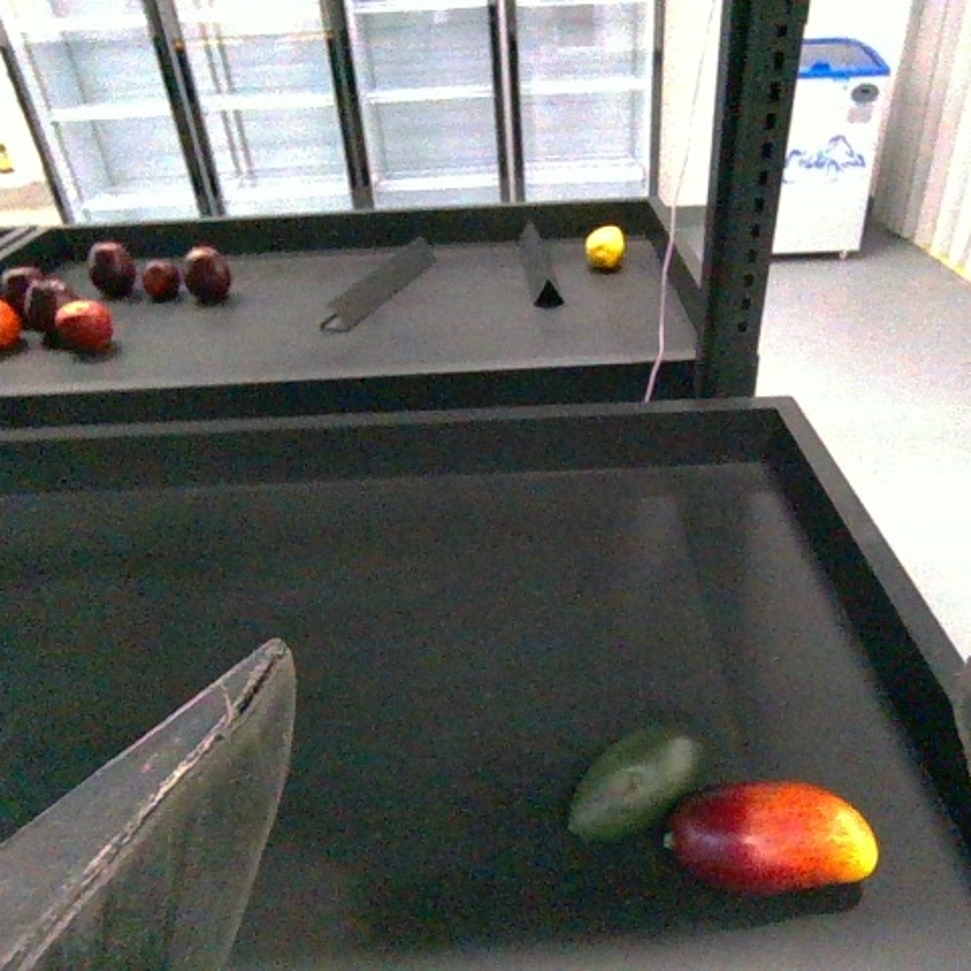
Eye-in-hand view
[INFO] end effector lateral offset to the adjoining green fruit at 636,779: right: 3.9 cm
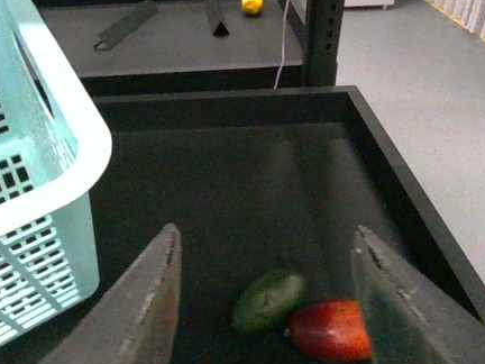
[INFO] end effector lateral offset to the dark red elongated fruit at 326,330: right: 9.3 cm
